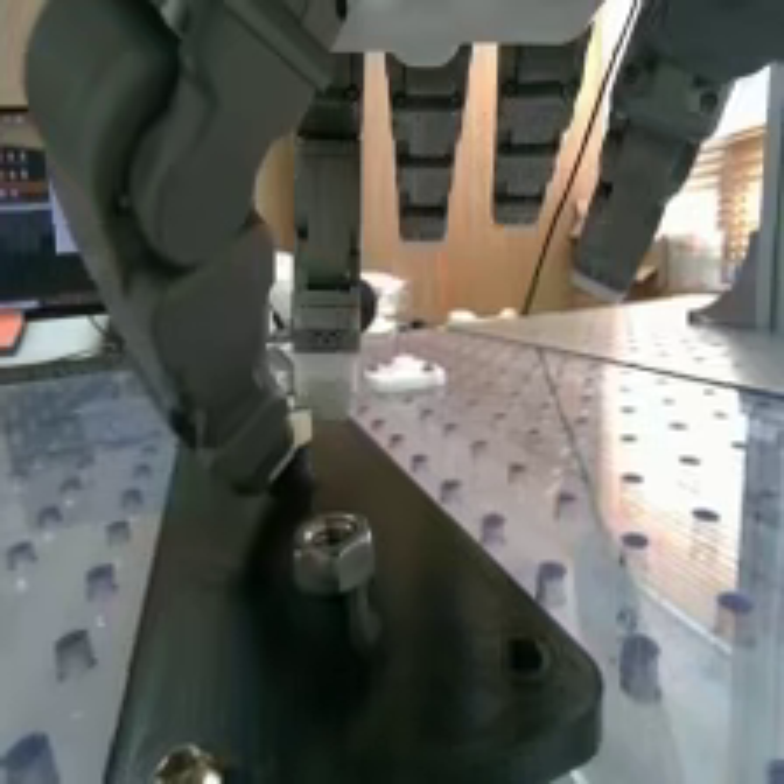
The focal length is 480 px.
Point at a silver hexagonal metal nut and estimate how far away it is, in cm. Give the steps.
Pixel: (334, 554)
Endpoints: (334, 512), (334, 593)
Apparent span = 593 - 512 = 81 px
True span: about 1.3 cm
Depth = focal length * true span / apparent span = 480 * 1.3 / 81 = 7.7 cm
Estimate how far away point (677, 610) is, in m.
0.093
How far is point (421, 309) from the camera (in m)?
2.819
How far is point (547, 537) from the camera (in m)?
0.122
